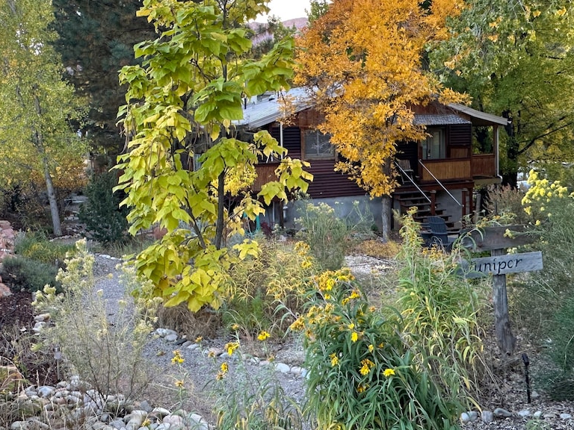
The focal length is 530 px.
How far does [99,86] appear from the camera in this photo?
13928 mm

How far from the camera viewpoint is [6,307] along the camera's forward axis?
19.4 feet

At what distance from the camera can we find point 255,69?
354 cm

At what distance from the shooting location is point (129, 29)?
13.0 meters

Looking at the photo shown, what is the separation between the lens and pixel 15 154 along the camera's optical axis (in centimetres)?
1127

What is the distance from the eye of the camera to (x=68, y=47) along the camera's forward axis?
44.0 ft

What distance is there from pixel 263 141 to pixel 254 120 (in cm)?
1136

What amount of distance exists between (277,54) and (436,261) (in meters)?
2.01

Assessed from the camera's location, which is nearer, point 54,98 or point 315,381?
point 315,381

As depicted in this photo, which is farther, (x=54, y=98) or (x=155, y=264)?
(x=54, y=98)

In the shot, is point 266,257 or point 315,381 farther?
point 266,257

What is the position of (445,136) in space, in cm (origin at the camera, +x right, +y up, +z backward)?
(548, 274, -1868)

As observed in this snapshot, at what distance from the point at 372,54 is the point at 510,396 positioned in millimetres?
9873

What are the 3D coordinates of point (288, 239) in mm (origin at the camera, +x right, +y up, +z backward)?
(22, -481, -10834)

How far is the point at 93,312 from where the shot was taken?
4345mm

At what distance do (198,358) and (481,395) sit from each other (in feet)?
8.20

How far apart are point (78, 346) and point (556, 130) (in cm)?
1915

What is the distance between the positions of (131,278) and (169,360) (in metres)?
0.88

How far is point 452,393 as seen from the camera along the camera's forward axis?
2248 millimetres

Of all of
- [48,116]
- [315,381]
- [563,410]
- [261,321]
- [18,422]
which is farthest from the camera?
[48,116]

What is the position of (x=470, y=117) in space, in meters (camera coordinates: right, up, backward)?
(5.81, 3.13, -17.15)

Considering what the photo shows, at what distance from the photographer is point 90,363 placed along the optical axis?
3.72 metres

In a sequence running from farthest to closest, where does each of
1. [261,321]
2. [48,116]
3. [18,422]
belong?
1. [48,116]
2. [261,321]
3. [18,422]
